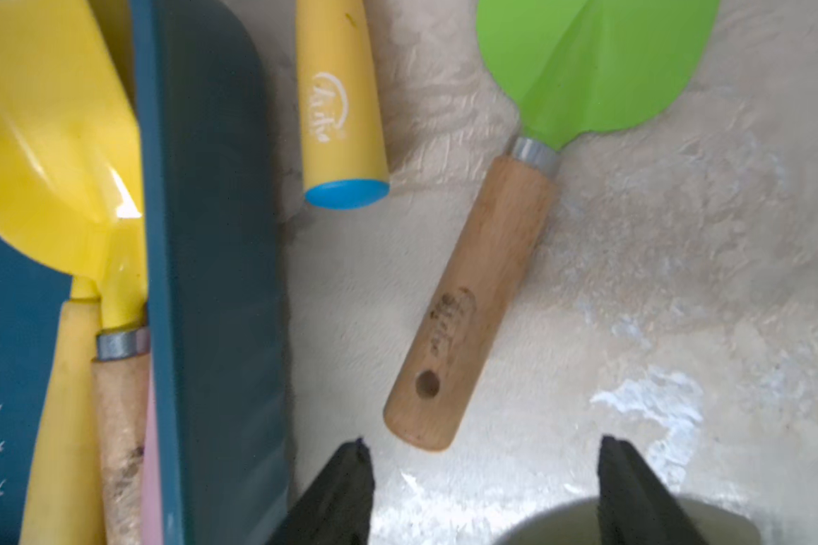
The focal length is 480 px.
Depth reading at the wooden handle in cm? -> 13.7 cm
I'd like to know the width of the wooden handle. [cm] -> 2.1 cm
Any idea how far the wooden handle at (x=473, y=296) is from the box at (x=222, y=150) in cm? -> 8.4 cm
